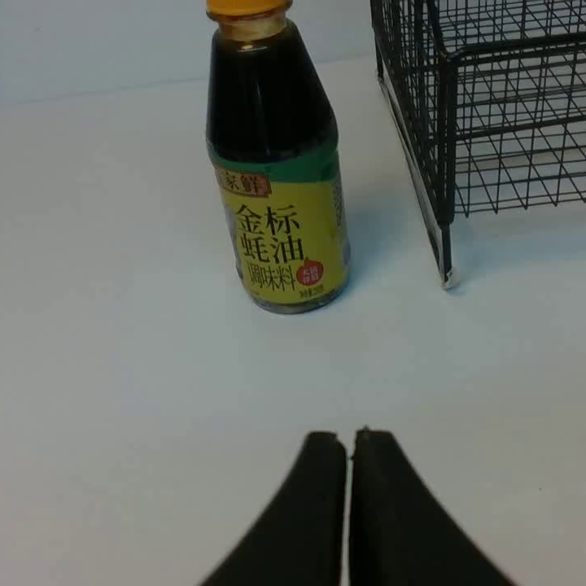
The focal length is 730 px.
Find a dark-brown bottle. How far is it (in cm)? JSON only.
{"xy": [276, 187], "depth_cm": 30.6}
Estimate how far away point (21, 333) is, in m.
0.362
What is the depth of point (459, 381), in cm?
31.4
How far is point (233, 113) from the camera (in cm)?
29.1
